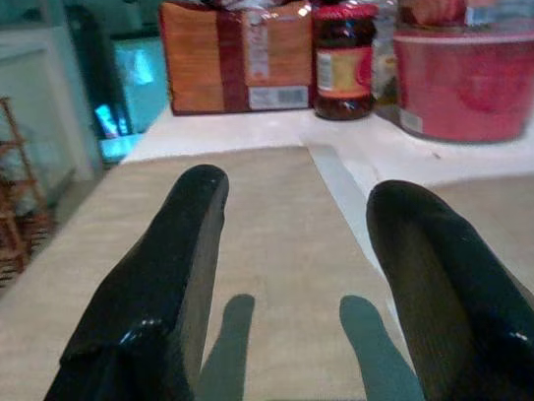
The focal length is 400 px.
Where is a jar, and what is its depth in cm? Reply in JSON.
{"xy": [344, 31], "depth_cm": 37.0}
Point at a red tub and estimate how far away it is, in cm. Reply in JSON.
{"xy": [469, 86], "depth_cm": 29.7}
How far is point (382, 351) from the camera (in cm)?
14.4
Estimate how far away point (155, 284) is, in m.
0.061
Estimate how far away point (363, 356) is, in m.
0.142
